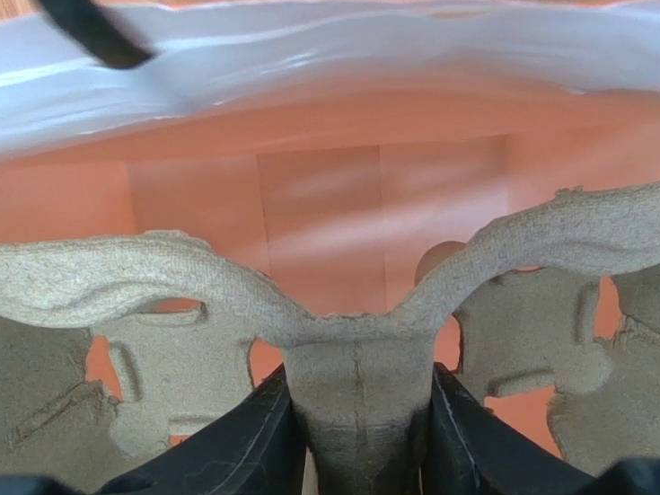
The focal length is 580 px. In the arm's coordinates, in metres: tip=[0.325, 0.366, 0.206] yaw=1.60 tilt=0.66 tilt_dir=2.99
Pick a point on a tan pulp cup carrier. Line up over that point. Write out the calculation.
Tan pulp cup carrier: at (360, 373)
Going straight down, the gripper lands at: (358, 369)
Error right in the picture ≈ -0.005 m
Error up in the picture ≈ 0.014 m
Picture right, in the arm's axes = (cos(yaw), sin(yaw)) = (cos(1.60), sin(1.60)) = (-0.029, 1.000)
Picture up, in the arm's axes = (-sin(yaw), cos(yaw)) = (-1.000, -0.029)
Move = error right · picture right + error up · picture up = -0.005 · (-0.029, 1.000) + 0.014 · (-1.000, -0.029) = (-0.014, -0.005) m
Goal = tip + move = (0.325, 0.366) + (-0.014, -0.005) = (0.311, 0.361) m
Distance to move = √((-0.014)² + (-0.005)²) = 0.015 m
Already lined up (within 0.02 m)? 0.015 < 0.02, so yes
